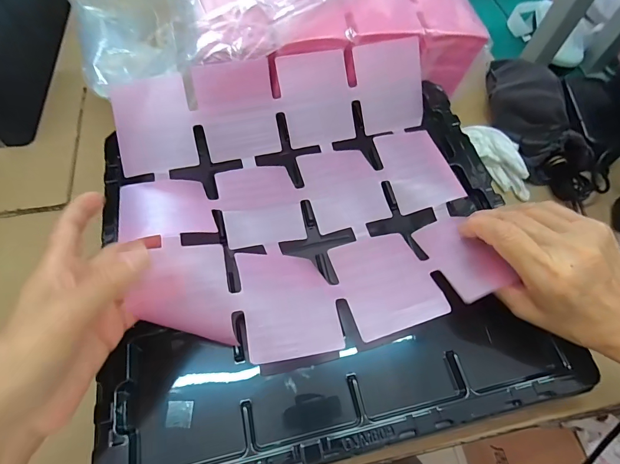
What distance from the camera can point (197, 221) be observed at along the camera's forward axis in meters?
0.291

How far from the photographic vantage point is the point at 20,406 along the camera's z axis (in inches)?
7.30

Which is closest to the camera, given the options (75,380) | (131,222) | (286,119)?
(75,380)

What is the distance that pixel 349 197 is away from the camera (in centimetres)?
34.8

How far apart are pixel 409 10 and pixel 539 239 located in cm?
29.0

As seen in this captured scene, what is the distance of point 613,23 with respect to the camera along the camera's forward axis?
1.700ft

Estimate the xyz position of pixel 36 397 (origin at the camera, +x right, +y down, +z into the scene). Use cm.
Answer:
(-14.6, 8.8, 19.2)

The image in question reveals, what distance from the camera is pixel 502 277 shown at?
0.908ft

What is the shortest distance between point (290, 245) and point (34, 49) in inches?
18.10

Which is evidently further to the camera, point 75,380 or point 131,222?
point 131,222

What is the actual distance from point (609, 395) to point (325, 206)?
31.3cm

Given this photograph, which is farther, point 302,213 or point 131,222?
point 302,213

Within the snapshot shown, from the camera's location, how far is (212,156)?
0.354 metres

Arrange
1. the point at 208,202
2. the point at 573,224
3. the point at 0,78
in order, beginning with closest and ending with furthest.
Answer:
the point at 573,224 < the point at 208,202 < the point at 0,78

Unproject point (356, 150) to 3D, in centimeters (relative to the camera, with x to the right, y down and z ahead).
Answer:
(4.9, -8.5, 37.6)

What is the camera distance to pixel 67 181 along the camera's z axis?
0.435 metres

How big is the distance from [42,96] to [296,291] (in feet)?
1.494

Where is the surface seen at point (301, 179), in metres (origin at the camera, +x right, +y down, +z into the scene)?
(-0.008, -0.051, 0.354)

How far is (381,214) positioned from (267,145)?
0.440 ft

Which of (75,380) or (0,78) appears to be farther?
(0,78)

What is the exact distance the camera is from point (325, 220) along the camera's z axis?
1.102 feet

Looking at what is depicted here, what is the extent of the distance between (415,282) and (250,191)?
0.560 feet

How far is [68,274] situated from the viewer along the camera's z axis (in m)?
0.220
